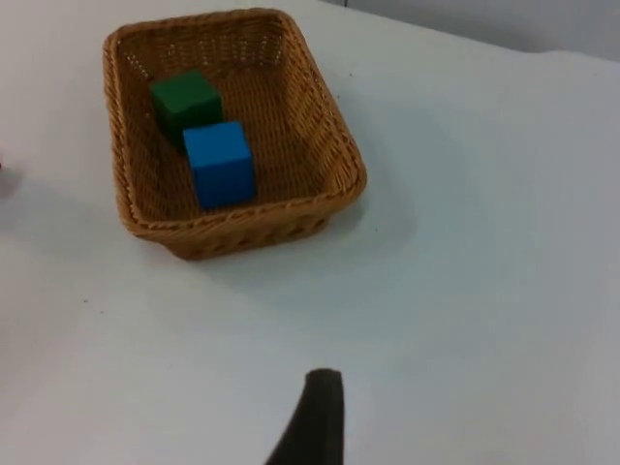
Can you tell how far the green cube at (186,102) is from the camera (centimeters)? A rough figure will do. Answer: Its depth is about 54 cm.
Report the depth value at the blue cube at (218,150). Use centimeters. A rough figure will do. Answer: 50 cm.
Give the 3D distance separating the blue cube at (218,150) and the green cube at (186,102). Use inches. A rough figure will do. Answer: It's about 3 in.
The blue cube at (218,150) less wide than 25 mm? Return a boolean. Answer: False
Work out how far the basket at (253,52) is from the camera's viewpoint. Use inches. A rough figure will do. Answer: Roughly 26 in.
